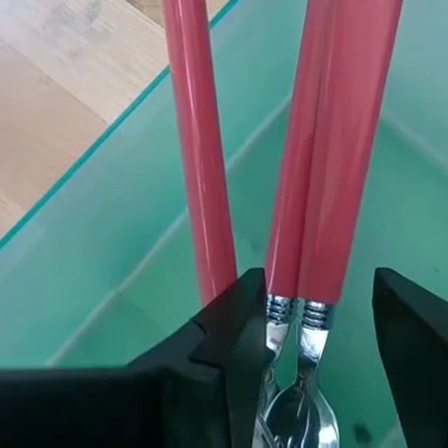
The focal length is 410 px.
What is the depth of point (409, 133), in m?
0.165
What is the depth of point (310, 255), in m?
0.102
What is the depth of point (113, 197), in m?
0.162
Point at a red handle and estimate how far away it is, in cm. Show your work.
Position in the image: (365, 15)
Edge pixels: (315, 140), (371, 151)
Apparent size = sqrt((371 - 315)^2 + (151 - 140)^2) = 57 px
Real size: about 1.4 cm
Distance from the camera = focal length * real size / apparent size = 410 * 1.4 / 57 = 10.1 cm
